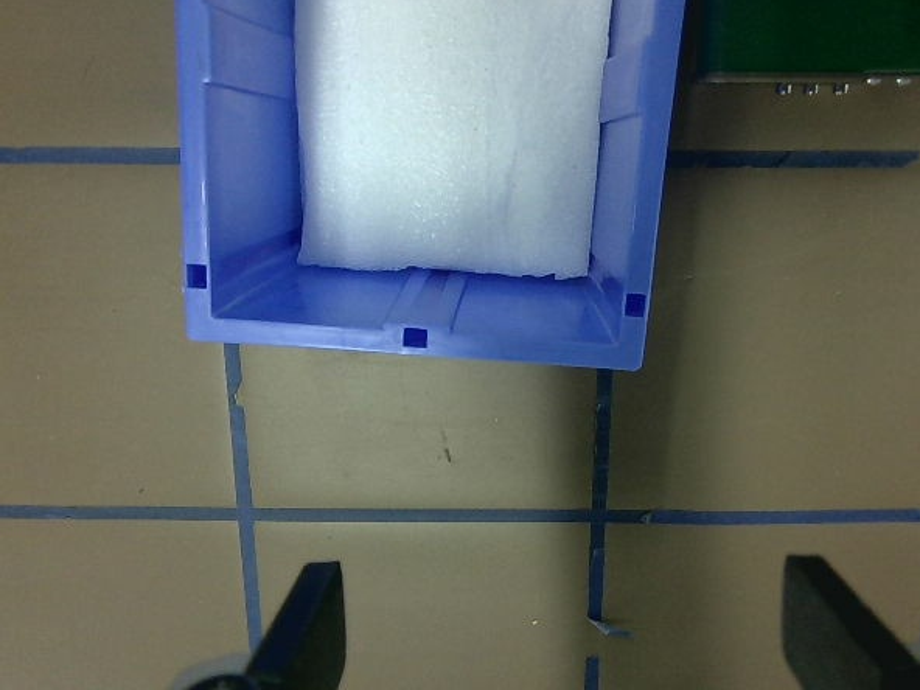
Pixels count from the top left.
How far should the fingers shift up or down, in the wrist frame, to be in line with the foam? 16.8 cm up.
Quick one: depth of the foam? Roughly 37.9 cm from the viewpoint.
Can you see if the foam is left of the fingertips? Yes.
